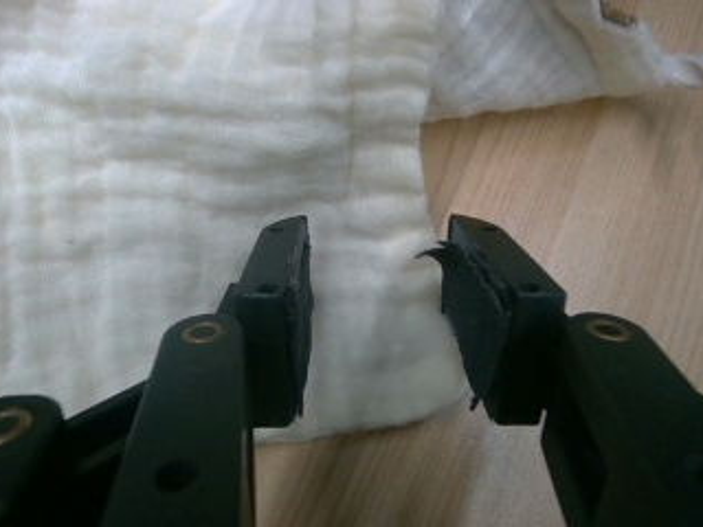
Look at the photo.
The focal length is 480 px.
If you stretched a string from pixel (644, 345) straight to pixel (515, 211), how long would it be?
a. 1.8 centimeters
b. 3.2 centimeters
c. 10.9 centimeters
d. 5.9 centimeters
Answer:
d. 5.9 centimeters
Tell me the distance from the viewpoint to pixel (220, 394).
a. 6.0 centimeters
b. 3.9 centimeters
c. 9.3 centimeters
Answer:
a. 6.0 centimeters
Looking at this photo, what's the depth of pixel (165, 77)?
a. 12.1 centimeters
b. 7.1 centimeters
Answer:
a. 12.1 centimeters
What's the distance to pixel (515, 211) from the camera position?
a. 19.5 centimeters
b. 12.2 centimeters
Answer:
b. 12.2 centimeters
How far is pixel (644, 345) from me, looking through this camera?
a. 6.9 centimeters
b. 13.2 centimeters
c. 3.6 centimeters
Answer:
a. 6.9 centimeters
Tell me how far into the scene pixel (27, 411) sits, measured from the camera.
a. 2.7 centimeters
b. 1.8 centimeters
c. 5.8 centimeters
d. 3.9 centimeters
Answer:
c. 5.8 centimeters
Roughly how far is pixel (499, 91) from pixel (165, 77) in the actual scene?
a. 2.9 centimeters
b. 5.0 centimeters
c. 8.7 centimeters
Answer:
c. 8.7 centimeters
